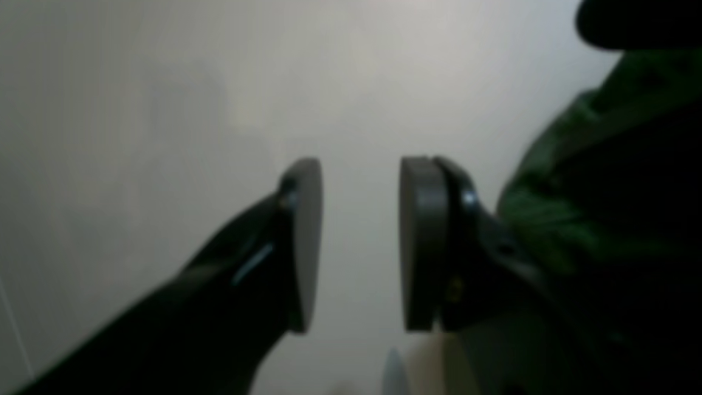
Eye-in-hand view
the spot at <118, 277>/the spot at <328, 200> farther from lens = spot at <118, 277>
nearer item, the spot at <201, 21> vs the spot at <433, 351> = spot at <433, 351>
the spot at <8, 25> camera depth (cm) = 32.0
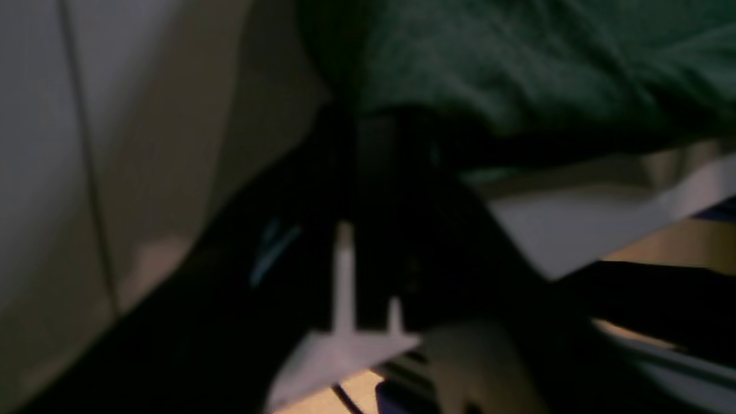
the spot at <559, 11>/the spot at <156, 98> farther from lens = spot at <559, 11>
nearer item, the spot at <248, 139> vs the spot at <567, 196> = spot at <248, 139>
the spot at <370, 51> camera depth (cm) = 11.2
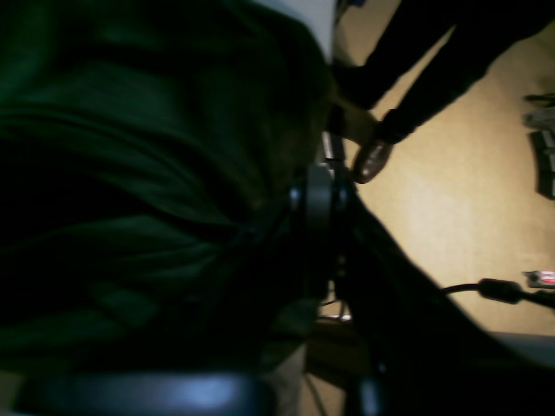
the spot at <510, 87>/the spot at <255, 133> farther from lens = spot at <510, 87>
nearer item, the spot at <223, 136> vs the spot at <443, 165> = spot at <223, 136>
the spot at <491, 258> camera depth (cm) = 122.1
